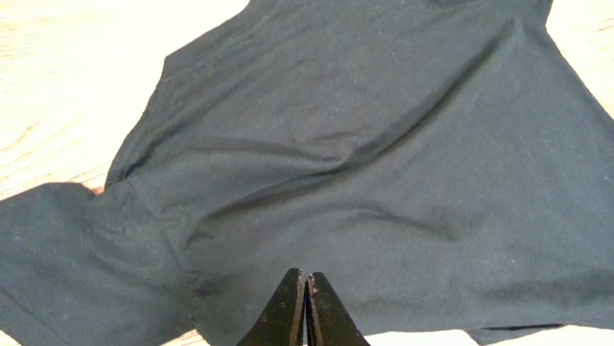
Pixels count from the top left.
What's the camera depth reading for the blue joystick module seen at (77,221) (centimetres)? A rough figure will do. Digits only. No blue joystick module visible
